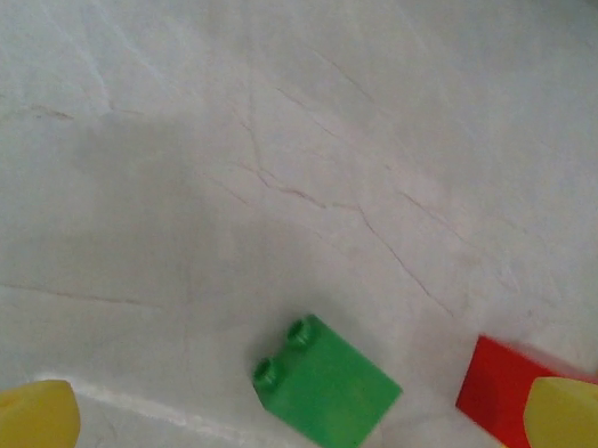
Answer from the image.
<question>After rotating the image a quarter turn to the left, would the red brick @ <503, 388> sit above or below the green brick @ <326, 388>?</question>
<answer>above</answer>
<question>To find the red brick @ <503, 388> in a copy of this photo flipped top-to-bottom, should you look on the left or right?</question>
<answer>right</answer>
